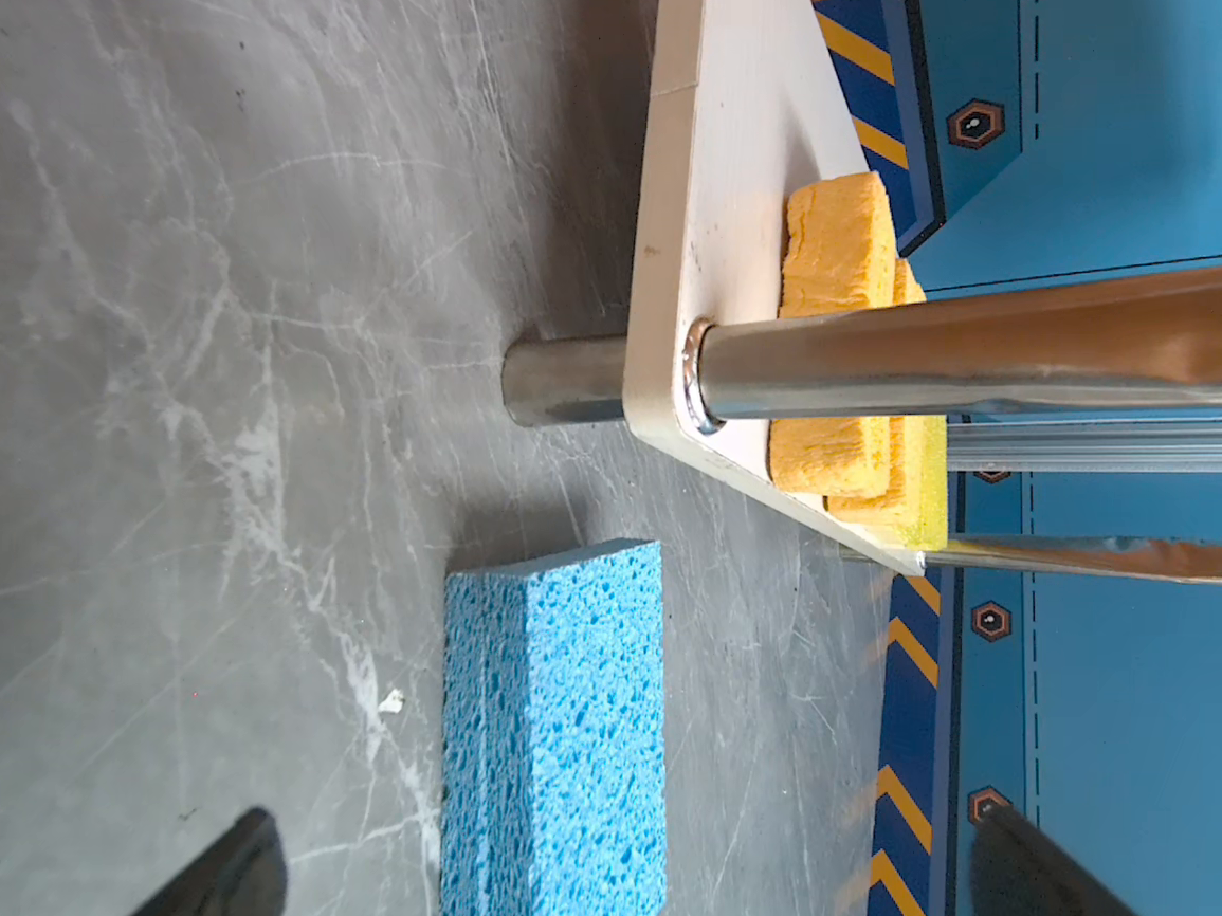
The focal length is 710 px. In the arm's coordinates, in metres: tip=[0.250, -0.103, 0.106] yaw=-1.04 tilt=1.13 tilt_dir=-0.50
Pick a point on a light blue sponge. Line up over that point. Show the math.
Light blue sponge: pixel (554, 627)
Going straight down, the gripper lands at: (188, 728)
Error right in the image: about 0.082 m
Error up in the image: about 0.007 m
Image right, in the arm's axes = (cos(yaw), sin(yaw)) = (cos(-1.04), sin(-1.04)) = (0.506, -0.862)
Image up, in the arm's axes = (-sin(yaw), cos(yaw)) = (0.862, 0.506)
Move = error right * image right + error up * image up = 0.082 * (0.506, -0.862) + 0.007 * (0.862, 0.506) = (0.048, -0.067) m
Goal = tip + move = (0.250, -0.103) + (0.048, -0.067) = (0.298, -0.170) m
Distance to move = sqrt(0.048^2 + (-0.067)^2) = 0.082 m
Lined up to begin with (within 0.02 m)? 0.082 >= 0.02, so no
